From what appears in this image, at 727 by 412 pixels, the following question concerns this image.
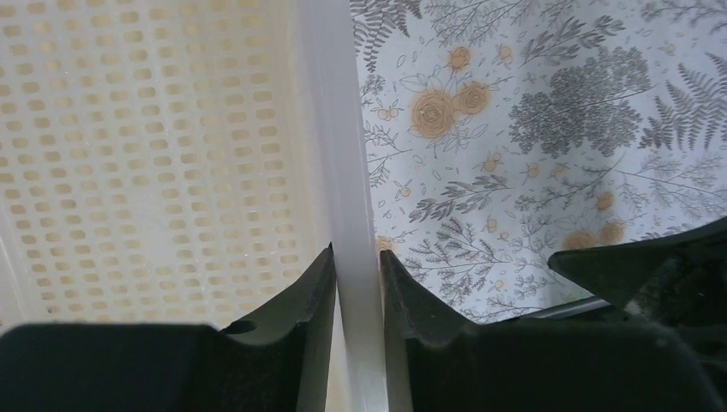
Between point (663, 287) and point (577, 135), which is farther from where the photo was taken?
point (577, 135)

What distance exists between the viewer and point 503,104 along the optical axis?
355 mm

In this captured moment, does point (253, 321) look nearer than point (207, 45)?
Yes

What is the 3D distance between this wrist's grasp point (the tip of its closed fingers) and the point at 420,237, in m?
0.233

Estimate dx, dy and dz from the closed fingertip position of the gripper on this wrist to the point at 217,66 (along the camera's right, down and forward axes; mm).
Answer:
(-80, -98, 54)

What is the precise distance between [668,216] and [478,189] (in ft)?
0.756

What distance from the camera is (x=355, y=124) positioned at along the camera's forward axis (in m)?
0.127

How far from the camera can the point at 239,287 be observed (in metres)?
0.248

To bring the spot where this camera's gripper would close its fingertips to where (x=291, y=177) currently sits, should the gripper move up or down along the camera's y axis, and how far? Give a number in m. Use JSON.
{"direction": "up", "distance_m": 0.039}

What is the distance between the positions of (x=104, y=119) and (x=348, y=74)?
0.169m

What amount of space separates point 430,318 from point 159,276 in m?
0.221

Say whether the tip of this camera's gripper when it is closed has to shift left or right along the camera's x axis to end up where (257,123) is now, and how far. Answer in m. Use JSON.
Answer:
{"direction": "left", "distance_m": 0.060}

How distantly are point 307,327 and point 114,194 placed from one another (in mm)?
211

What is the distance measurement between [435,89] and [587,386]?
341 millimetres

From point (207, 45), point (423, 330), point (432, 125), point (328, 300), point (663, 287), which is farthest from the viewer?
point (432, 125)

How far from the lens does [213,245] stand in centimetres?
23.7

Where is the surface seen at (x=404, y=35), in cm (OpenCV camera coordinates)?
(3.5, -15.6, 32.9)

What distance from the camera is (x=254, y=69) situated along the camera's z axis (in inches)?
8.03

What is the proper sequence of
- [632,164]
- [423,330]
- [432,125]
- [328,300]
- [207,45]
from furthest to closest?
[632,164] → [432,125] → [207,45] → [328,300] → [423,330]

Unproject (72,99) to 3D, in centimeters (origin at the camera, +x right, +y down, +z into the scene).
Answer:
(-16.6, -6.3, 20.7)

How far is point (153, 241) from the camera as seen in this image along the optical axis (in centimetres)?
23.4

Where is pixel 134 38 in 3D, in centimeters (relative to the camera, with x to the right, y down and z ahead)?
(-12.8, -9.5, 20.2)

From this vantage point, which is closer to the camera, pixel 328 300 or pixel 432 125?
pixel 328 300

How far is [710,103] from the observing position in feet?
1.259

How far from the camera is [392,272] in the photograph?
112 mm

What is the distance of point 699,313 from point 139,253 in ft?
1.131

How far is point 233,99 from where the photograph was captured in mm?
209
